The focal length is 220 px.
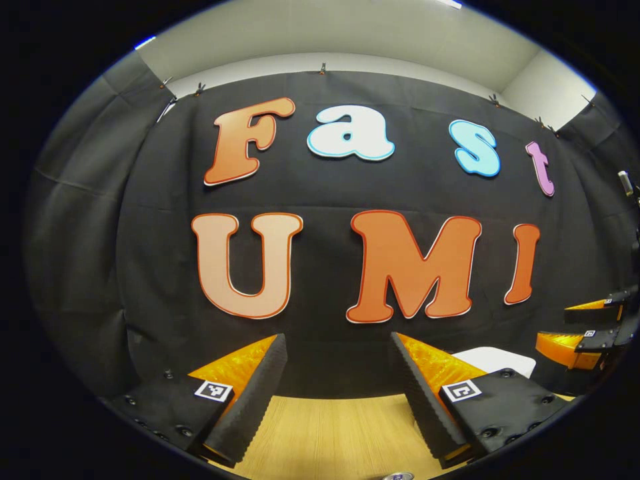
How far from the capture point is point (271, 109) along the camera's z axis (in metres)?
0.581

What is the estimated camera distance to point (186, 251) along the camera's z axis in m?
0.605

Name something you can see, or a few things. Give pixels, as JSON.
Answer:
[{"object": "bin", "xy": [499, 360]}]

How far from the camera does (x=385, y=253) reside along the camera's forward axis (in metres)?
0.532

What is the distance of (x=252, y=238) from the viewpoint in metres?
0.567

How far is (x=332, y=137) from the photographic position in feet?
1.819

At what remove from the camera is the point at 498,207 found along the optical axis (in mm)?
492

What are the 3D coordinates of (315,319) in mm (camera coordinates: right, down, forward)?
(-16, 252, 558)

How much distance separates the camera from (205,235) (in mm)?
576

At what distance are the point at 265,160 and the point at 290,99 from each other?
0.285m

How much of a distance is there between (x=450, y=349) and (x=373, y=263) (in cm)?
43.3

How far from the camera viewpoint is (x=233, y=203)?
22.54 inches

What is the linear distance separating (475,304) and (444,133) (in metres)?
0.625

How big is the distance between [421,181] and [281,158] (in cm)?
40.7

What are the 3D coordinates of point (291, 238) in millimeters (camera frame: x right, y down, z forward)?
(-76, -5, 550)
